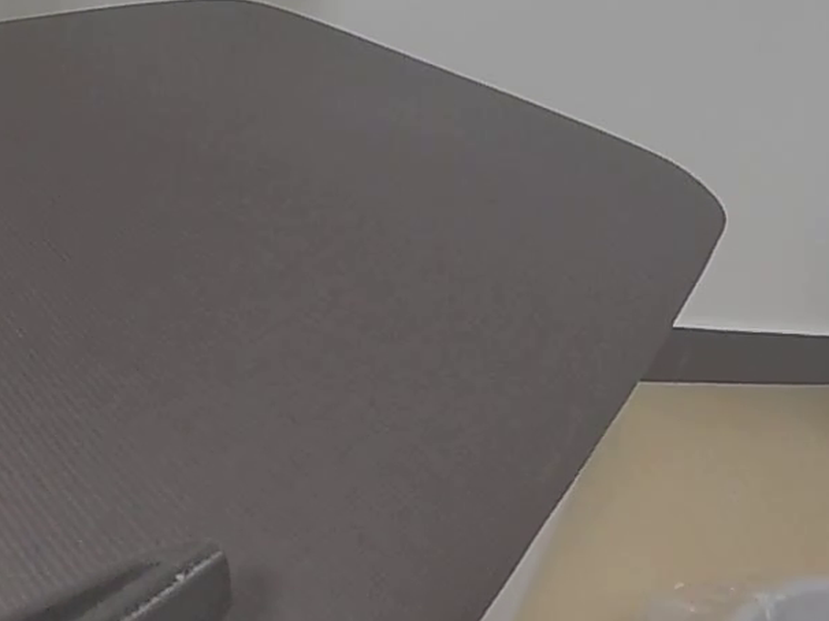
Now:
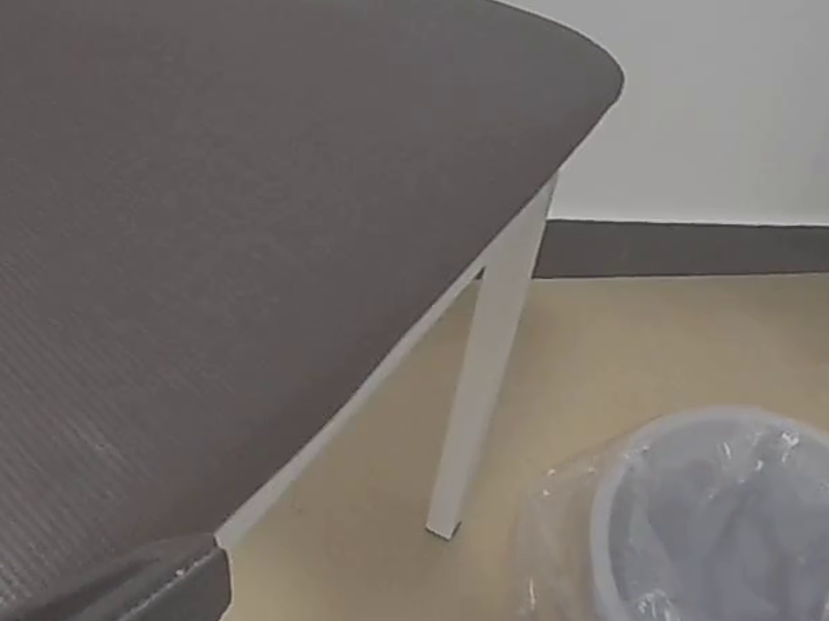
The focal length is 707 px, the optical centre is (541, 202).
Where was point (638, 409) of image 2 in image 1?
[695, 525]
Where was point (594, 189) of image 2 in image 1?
hidden
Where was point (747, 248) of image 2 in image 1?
[809, 359]
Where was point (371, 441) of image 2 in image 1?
hidden
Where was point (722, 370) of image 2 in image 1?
[781, 486]
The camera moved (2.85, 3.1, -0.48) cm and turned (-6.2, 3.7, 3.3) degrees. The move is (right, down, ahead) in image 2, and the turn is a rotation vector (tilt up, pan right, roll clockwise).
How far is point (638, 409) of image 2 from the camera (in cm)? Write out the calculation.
Match in image 1: (695, 525)
Lens distortion: too large to triangulate
Depth by eye ≈ 76.6 cm
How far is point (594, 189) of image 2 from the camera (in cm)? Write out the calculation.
Match in image 1: hidden, so can't triangulate
Depth by eye ≈ 88.4 cm
